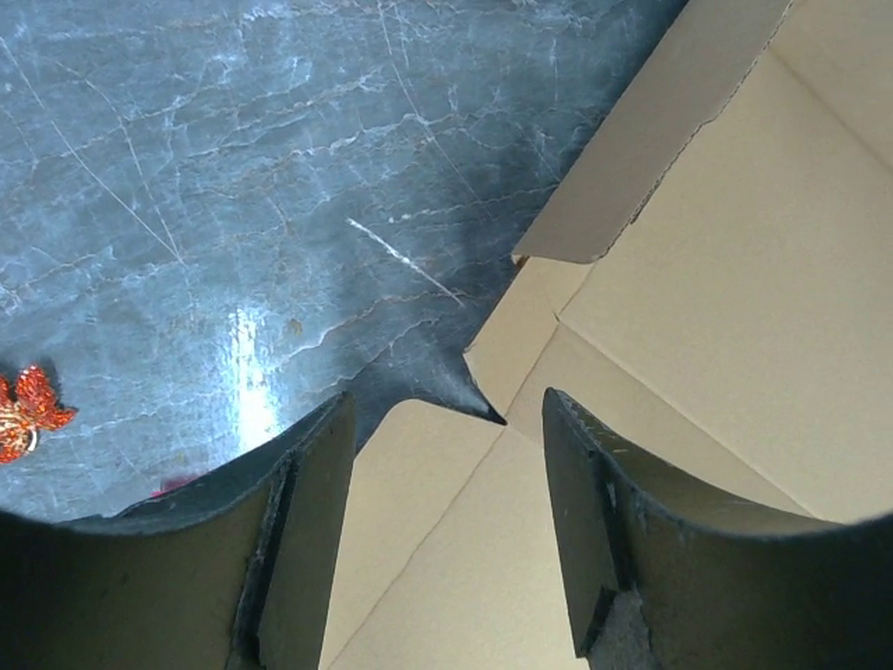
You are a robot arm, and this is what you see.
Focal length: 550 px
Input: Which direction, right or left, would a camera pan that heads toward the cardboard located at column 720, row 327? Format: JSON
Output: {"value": "right"}
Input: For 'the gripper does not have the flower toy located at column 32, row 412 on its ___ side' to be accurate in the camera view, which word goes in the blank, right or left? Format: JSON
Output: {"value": "right"}
